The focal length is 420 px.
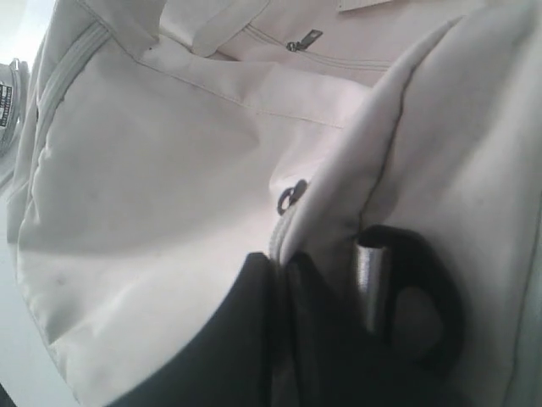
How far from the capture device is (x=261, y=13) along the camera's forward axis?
0.39 metres

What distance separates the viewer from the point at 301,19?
38.3 centimetres

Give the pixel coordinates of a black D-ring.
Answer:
(423, 281)

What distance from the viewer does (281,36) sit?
1.236 ft

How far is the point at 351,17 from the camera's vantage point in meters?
0.36
